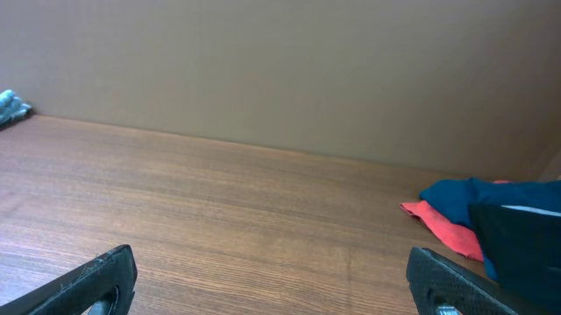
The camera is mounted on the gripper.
Need depth of the surface at x=398, y=24 from the camera. (Unit: inches) Leave out the unit.
19.2
Is the surface at x=536, y=94 at less than 9.3 inches from the camera?
no
I want the one farther from the camera, the surface at x=202, y=222 or the surface at x=392, y=56.
surface at x=392, y=56
The surface at x=366, y=248 vs the surface at x=308, y=58, which is nearer the lens?
surface at x=366, y=248
What is the depth value of the surface at x=182, y=82 in inches? Leave out the unit.
22.9
Give the 3D distance separating the surface at x=398, y=24 and the surface at x=536, y=94. (Unit: inches) Leave out the unit.
11.3
Any idea how far the surface at x=182, y=82 is from the surface at x=202, y=222 in inches? Leave out the unit.
12.8
